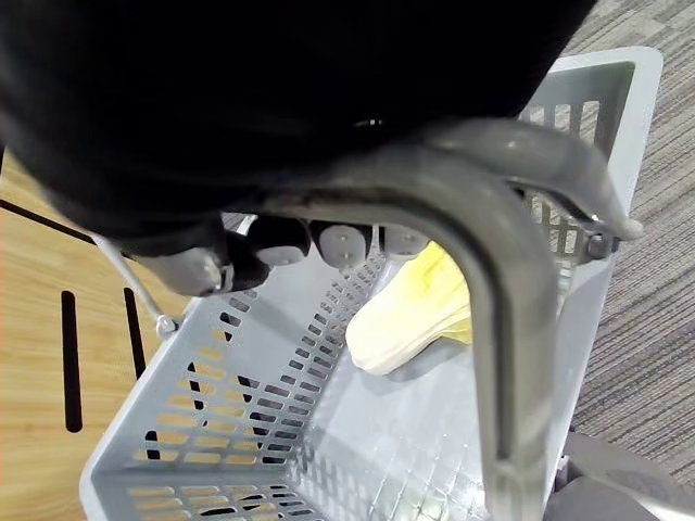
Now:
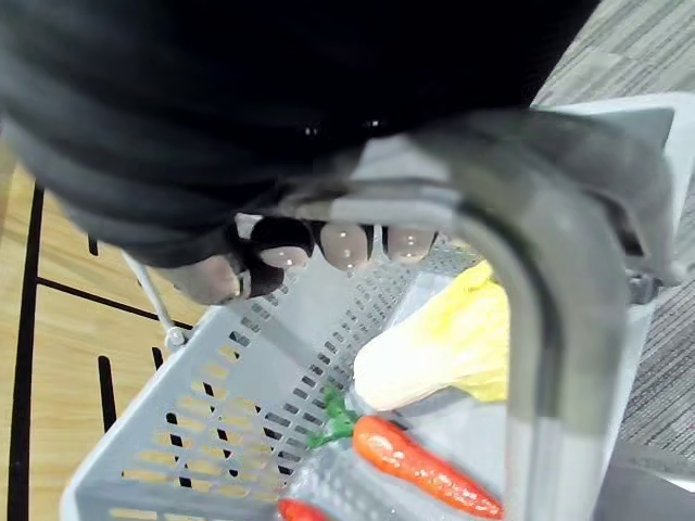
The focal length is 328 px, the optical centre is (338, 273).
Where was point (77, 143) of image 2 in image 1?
on the gripper
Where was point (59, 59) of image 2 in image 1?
on the gripper
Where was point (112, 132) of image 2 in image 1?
on the gripper
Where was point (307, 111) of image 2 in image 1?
on the gripper
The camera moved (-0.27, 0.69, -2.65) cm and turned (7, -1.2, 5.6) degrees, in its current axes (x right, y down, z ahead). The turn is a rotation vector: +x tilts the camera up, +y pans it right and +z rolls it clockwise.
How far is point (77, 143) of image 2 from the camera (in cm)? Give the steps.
Same point in image 1: it moves with the camera, so can't triangulate
Depth ≈ 5.0 cm
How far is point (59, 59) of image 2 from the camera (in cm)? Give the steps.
Same point in image 1: it moves with the camera, so can't triangulate
Depth ≈ 4.1 cm
